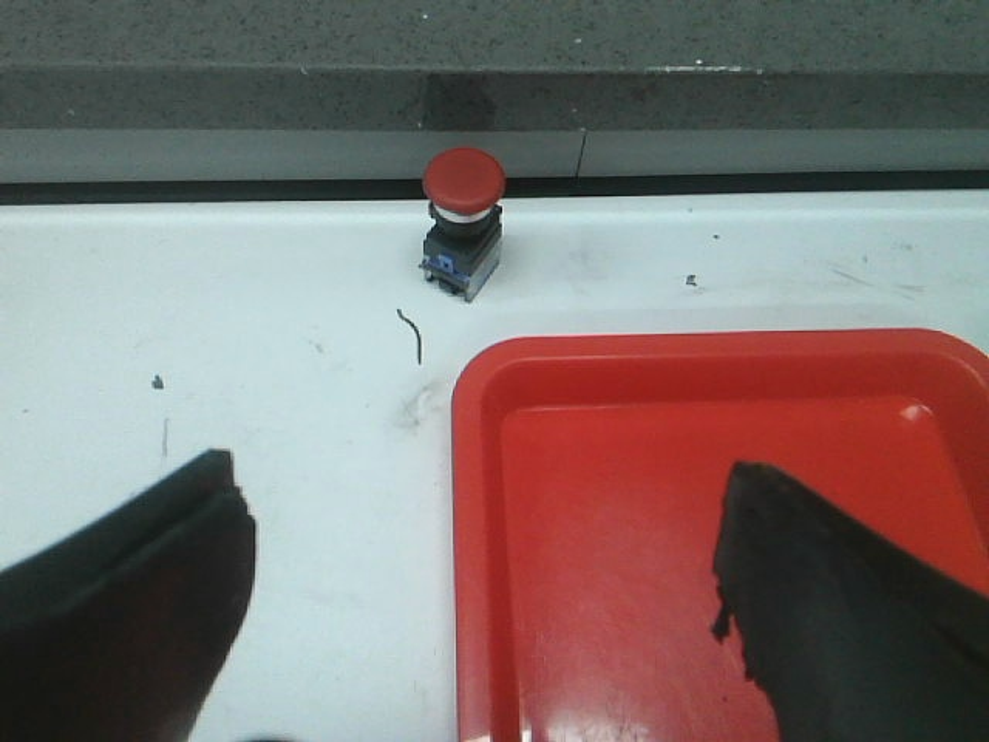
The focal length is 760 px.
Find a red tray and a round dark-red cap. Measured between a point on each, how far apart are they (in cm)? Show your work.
Red tray: at (595, 444), depth ≈ 36.1 cm
Round dark-red cap: at (465, 178), depth ≈ 34.8 cm
Offset in the image plane ≈ 13.8 cm
Depth offset = 36.1 - 34.8 = 1.3 cm
Total distance = √(offset in the image plane² + depth offset²) = √(13.8² + 1.3²) = 13.9 cm
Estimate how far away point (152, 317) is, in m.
0.39
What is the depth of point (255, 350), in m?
0.38
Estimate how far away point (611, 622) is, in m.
0.32
